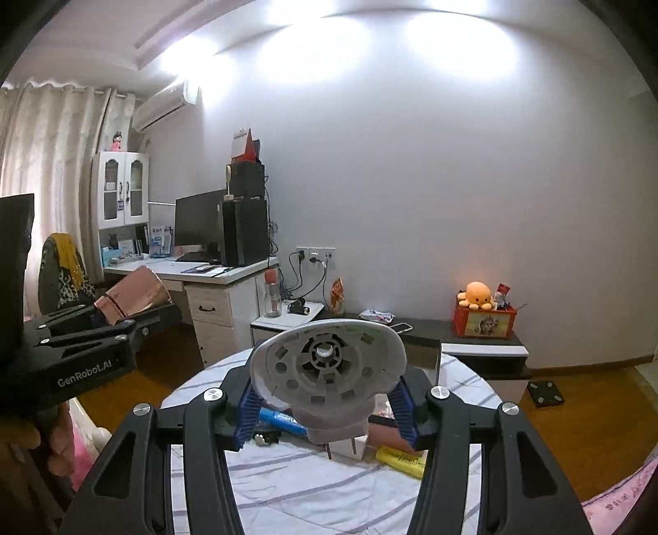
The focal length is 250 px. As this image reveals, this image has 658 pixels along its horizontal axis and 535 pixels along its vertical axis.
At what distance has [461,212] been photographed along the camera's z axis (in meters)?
1.200

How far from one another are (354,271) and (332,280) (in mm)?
148

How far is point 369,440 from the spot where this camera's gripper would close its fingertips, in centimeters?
22.5

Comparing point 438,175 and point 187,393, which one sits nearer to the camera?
point 187,393

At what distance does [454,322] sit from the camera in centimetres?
131.5

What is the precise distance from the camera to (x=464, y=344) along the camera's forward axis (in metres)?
1.069

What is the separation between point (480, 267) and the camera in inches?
48.58

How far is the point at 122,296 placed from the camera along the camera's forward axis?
0.435ft

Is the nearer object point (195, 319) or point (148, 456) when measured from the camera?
point (148, 456)

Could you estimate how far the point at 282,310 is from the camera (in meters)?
1.475

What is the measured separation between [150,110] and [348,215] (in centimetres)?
209.7

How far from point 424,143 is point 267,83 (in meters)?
1.133

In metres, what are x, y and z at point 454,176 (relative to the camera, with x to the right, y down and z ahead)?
(0.707, -0.573, 1.165)

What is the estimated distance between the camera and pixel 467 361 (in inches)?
39.71

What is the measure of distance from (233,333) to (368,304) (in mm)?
786

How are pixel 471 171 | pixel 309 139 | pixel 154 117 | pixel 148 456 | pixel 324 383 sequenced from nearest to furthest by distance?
pixel 148 456 < pixel 324 383 < pixel 471 171 < pixel 309 139 < pixel 154 117

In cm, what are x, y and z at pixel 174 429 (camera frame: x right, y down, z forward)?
(-4.6, 4.5, 5.7)

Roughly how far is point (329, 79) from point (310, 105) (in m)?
0.225

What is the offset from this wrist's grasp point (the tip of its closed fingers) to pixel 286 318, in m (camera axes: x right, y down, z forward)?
(-0.206, 0.166, 1.239)

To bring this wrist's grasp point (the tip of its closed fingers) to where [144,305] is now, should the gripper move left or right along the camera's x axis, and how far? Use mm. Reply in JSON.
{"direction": "left", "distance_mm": 123}

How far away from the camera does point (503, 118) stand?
0.961 m

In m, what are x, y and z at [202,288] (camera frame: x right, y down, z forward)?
(-0.607, 0.035, 1.163)

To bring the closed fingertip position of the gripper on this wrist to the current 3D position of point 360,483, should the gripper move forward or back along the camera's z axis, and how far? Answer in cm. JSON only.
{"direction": "forward", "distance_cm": 9.0}

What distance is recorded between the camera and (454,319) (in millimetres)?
1320

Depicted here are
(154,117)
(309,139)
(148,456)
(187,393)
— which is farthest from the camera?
(154,117)

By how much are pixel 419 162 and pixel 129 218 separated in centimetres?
234.1
